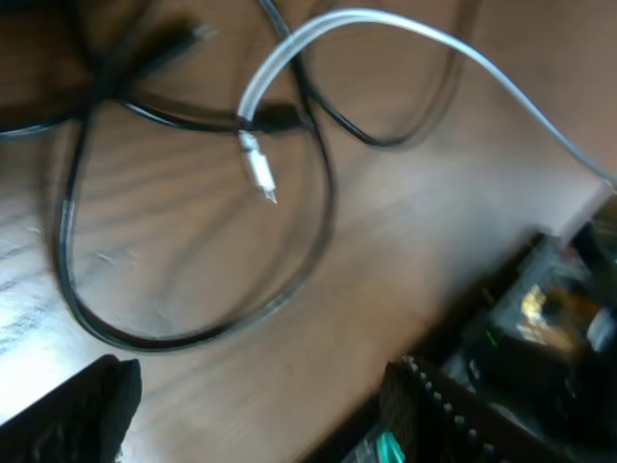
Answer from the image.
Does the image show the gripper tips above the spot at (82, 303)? No.
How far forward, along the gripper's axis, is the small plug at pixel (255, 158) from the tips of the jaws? Looks like 122 millimetres.
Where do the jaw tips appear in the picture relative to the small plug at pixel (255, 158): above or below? The jaw tips appear below the small plug at pixel (255, 158) in the picture.
